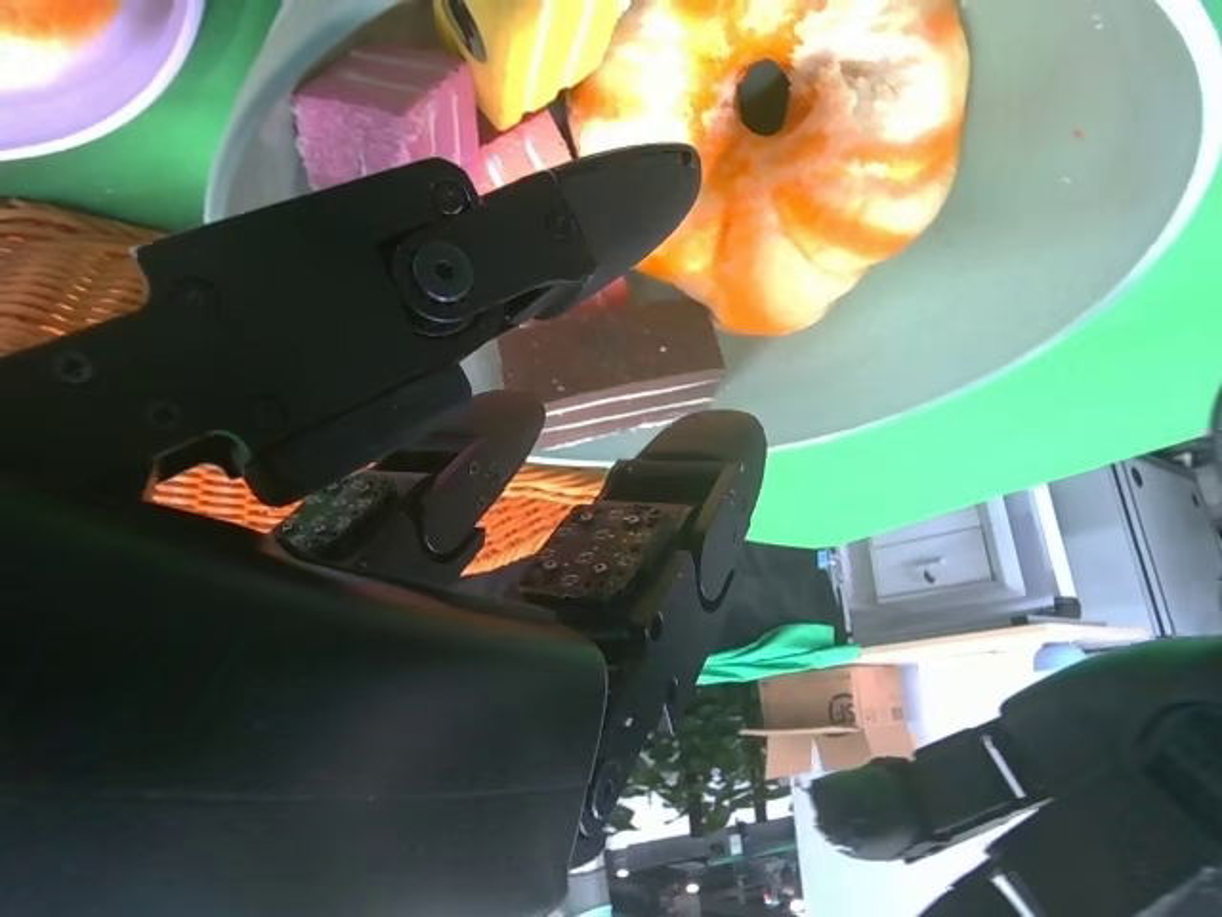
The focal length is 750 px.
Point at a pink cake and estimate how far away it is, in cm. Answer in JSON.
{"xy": [384, 109], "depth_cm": 15.4}
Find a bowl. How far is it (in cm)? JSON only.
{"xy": [117, 75], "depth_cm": 18.9}
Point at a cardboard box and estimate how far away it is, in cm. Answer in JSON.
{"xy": [842, 711], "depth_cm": 239.7}
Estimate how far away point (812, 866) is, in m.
2.739
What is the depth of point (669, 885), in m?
5.439
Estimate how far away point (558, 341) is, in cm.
21.9
